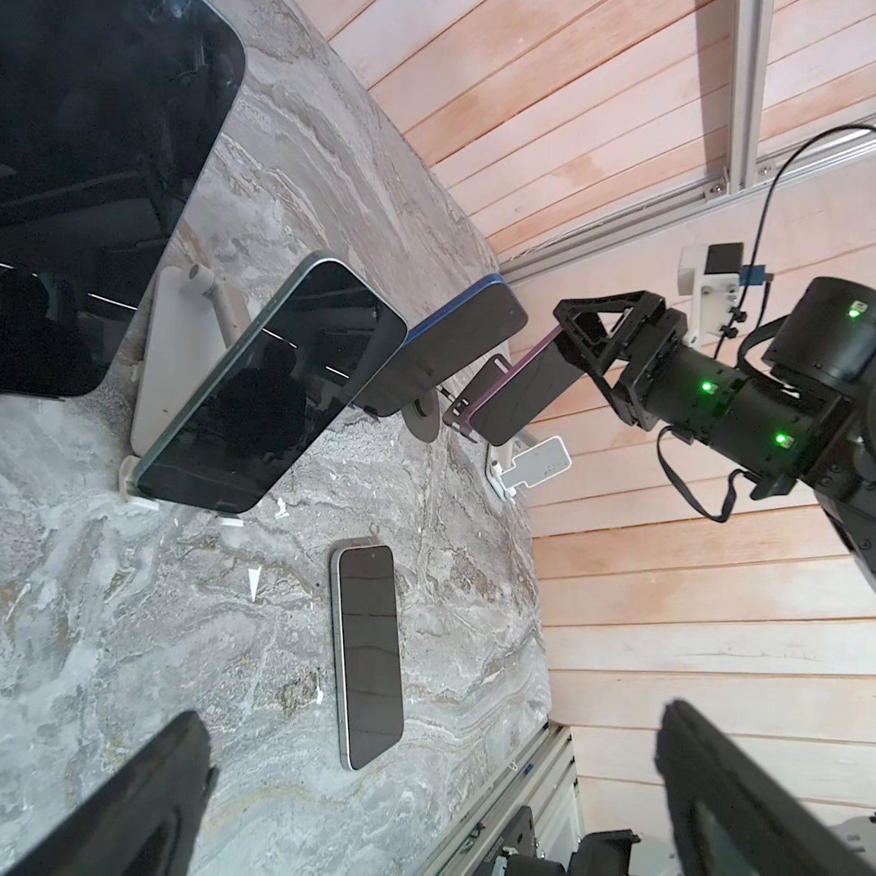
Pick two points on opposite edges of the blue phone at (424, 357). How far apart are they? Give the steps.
Actual size ≈ 14.6 cm
Opposite edges: (358, 405), (513, 295)
Size in the image = √((513 - 358)² + (405 - 295)²) = 190 px
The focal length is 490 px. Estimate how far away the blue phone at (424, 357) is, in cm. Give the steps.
Distance = focal length · actual size / size in the image = 490 · 14.6 / 190 = 37.7 cm
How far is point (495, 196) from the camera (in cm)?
73.4
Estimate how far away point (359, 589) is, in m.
0.380
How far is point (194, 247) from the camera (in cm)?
31.0
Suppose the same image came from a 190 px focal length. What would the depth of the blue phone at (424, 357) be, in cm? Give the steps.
Distance = focal length · actual size / size in the image = 190 · 14.6 / 190 = 14.6 cm
